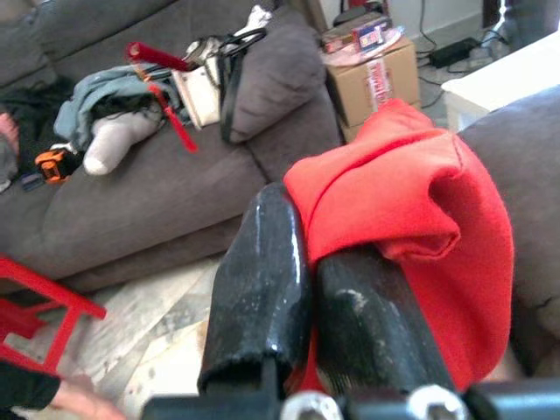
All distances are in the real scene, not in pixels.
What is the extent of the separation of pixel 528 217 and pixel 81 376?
1062 millimetres

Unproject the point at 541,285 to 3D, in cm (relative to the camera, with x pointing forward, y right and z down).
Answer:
(30.7, 22.8, 7.0)

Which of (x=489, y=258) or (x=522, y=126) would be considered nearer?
(x=489, y=258)

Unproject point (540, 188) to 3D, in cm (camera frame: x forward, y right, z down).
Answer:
(31.4, 23.3, -1.5)

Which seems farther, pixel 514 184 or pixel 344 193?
pixel 514 184

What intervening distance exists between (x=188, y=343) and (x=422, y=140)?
1.061 meters

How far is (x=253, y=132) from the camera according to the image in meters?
0.824

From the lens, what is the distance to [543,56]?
790 mm

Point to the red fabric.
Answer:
(411, 211)

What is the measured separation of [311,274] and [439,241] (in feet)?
0.076

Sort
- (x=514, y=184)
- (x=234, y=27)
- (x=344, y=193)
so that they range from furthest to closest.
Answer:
(x=234, y=27) > (x=514, y=184) > (x=344, y=193)

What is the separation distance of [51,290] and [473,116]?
123.9cm

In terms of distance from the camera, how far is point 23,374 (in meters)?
0.796

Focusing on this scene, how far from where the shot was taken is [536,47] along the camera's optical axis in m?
0.827

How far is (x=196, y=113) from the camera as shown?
956 mm

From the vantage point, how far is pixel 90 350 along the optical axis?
110.9 cm

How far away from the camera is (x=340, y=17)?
4.272 feet

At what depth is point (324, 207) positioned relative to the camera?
6.6 centimetres
